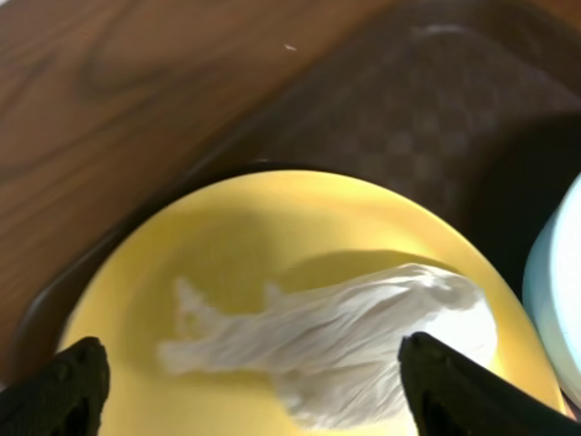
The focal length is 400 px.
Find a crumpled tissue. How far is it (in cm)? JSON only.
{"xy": [347, 337], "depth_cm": 13.9}
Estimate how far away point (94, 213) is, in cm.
20.6
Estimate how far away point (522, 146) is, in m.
0.181
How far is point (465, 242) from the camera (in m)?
0.148
